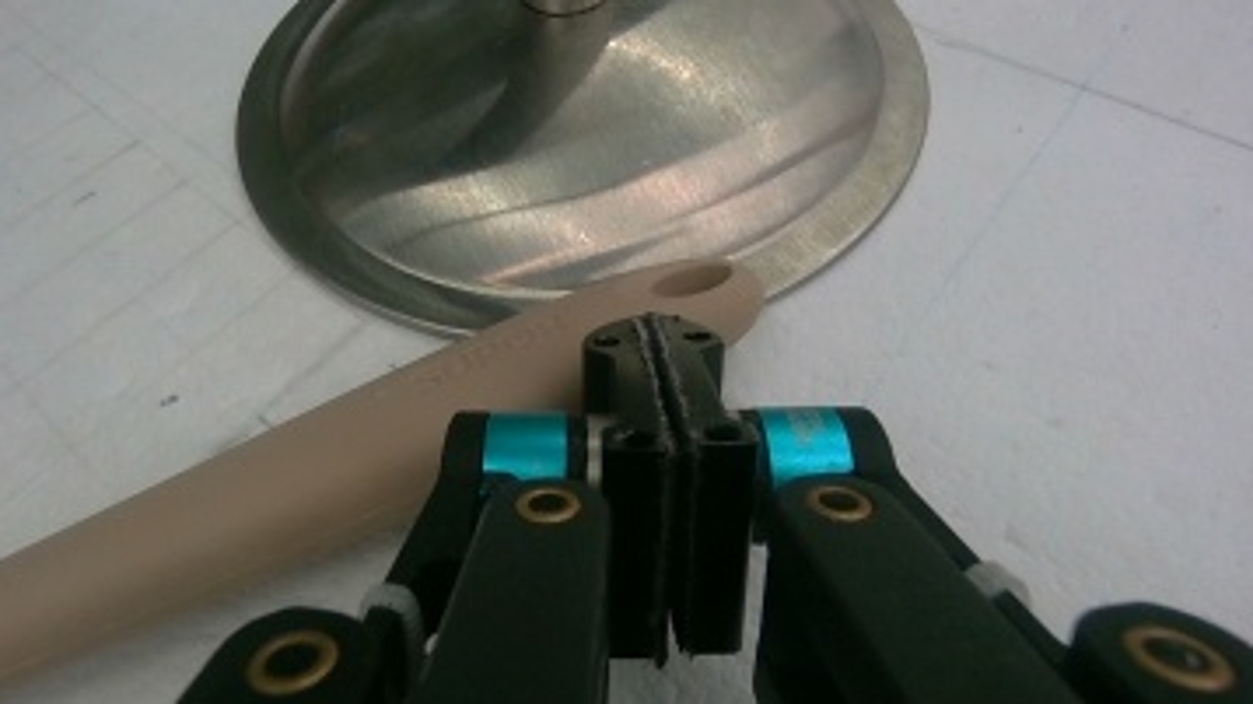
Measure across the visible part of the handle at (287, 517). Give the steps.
Physical size: about 1.5 cm
Endpoints: (251, 442), (307, 559)
Size in pixels = sqrt((307 - 251)^2 + (559 - 442)^2) = 130 px
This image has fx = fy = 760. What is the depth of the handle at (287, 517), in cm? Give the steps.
Distance from the camera = focal length * physical size / size in pixels = 760 * 1.5 / 130 = 8.8 cm
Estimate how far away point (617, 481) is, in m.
0.071
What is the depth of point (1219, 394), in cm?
11.6
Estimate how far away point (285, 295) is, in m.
0.138
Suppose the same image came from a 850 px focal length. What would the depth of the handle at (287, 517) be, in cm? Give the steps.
Distance from the camera = focal length * physical size / size in pixels = 850 * 1.5 / 130 = 9.8 cm
